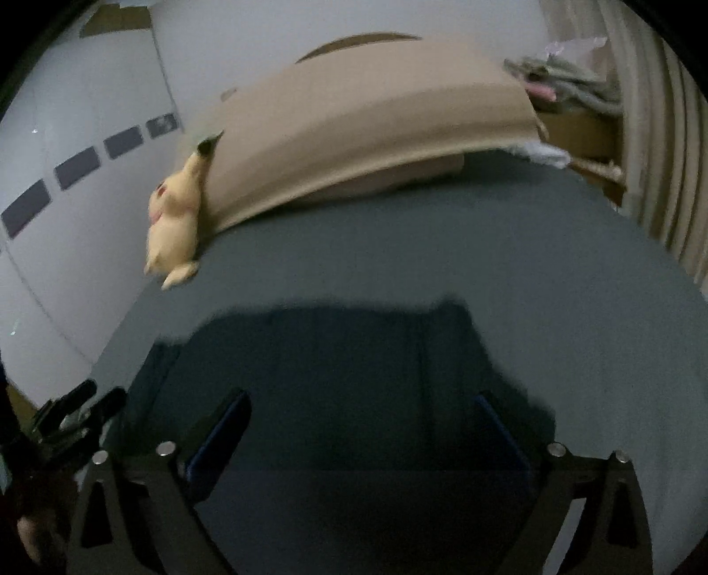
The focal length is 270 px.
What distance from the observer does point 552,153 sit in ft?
2.241

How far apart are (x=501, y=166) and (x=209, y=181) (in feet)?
3.094

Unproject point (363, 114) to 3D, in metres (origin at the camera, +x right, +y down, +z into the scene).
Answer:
(0.013, -0.471, 0.518)

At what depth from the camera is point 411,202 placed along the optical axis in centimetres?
60.8

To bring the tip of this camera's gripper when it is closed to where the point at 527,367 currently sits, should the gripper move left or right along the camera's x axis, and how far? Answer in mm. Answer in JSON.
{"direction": "right", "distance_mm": 188}

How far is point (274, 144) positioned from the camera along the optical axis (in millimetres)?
595

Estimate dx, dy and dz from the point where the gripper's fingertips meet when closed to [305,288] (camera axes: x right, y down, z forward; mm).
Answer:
(-87, -78, 310)

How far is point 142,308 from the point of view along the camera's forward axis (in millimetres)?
583

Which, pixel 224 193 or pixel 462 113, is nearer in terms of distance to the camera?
pixel 462 113

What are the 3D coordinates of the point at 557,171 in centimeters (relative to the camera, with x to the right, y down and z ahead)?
(68.6, -49.1, 65.4)

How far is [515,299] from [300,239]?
1.470 feet

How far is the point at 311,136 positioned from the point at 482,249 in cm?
49.1

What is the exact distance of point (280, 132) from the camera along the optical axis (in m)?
0.583

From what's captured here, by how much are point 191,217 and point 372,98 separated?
1.893 ft

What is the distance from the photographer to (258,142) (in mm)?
606

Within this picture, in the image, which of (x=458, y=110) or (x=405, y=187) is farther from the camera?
(x=405, y=187)

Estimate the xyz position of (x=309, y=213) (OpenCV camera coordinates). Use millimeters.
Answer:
(-130, -269, 691)

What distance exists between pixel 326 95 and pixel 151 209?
1.907ft

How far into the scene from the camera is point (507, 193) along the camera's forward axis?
0.561m

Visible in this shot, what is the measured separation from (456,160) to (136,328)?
938 millimetres

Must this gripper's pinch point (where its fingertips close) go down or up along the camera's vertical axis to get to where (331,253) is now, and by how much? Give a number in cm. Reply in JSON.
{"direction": "up", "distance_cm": 15.1}

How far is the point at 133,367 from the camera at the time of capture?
40.9cm

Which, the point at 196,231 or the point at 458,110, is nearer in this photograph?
the point at 458,110

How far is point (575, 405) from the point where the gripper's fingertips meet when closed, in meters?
0.245

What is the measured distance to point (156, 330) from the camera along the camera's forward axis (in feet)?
1.563
